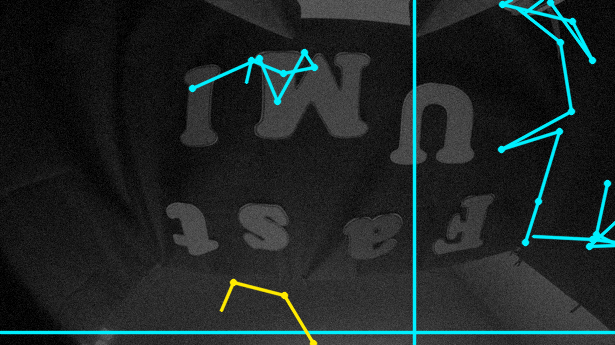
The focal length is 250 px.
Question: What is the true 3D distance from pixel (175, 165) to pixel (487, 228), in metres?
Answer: 1.261 m

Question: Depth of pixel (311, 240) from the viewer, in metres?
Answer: 0.901 m

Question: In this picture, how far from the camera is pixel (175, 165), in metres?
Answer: 0.798 m

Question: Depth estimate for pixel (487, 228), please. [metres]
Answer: 0.878 m

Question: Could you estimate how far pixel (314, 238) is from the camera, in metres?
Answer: 0.899 m

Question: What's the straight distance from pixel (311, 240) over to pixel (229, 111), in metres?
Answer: 0.577 m

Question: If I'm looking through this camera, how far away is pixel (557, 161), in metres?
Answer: 0.658 m

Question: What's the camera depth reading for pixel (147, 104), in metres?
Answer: 0.723 m

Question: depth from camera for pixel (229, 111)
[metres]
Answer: 0.721 m

